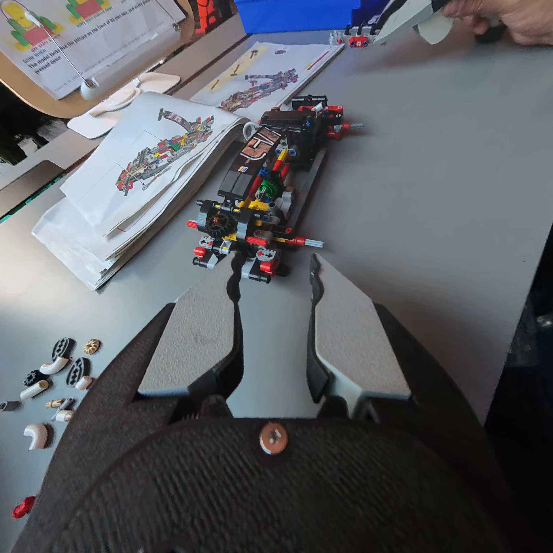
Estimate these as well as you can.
Q: What's the depth to point 105,28?
[a] 67 cm [b] 127 cm [c] 240 cm [d] 35 cm
A: [d]
Q: What's the depth to point 387,157?
[a] 221 cm [b] 50 cm [c] 24 cm [d] 105 cm
A: [c]
Q: What's the depth to point 443,401?
[a] 6 cm [b] 11 cm
A: [a]
Q: What's the depth to point 406,382?
[a] 4 cm [b] 6 cm
A: [b]
Q: What's the depth to point 344,368?
[a] 11 cm [b] 7 cm
A: [b]
Q: What's the depth to point 49,347?
[a] 21 cm [b] 5 cm [c] 43 cm [d] 11 cm
A: [a]
Q: What's the distance to point 531,250 from the camera position?
[a] 16 cm [b] 35 cm [c] 8 cm [d] 76 cm
A: [a]
Q: Give the 3D distance separating point 406,382 and point 105,28.
[a] 29 cm [b] 14 cm [c] 7 cm [d] 58 cm
A: [d]
